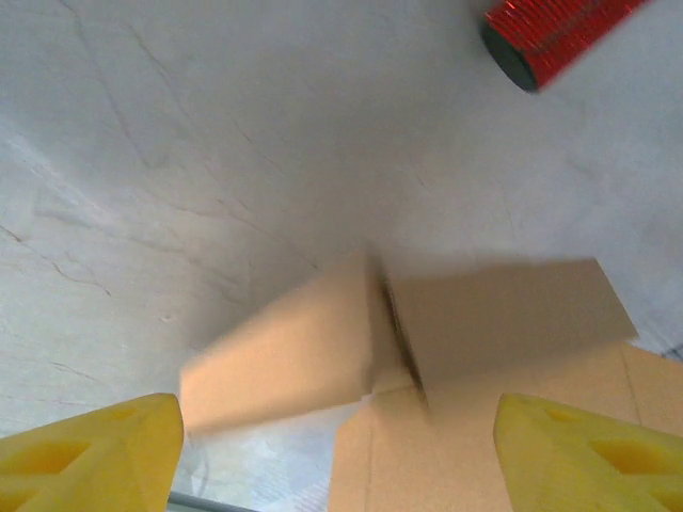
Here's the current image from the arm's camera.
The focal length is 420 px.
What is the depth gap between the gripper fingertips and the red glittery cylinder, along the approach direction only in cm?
10.8 cm.

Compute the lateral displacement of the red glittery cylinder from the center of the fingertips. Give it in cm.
Right: 8.0 cm.

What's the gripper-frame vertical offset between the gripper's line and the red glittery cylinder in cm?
Up: 8.0 cm.

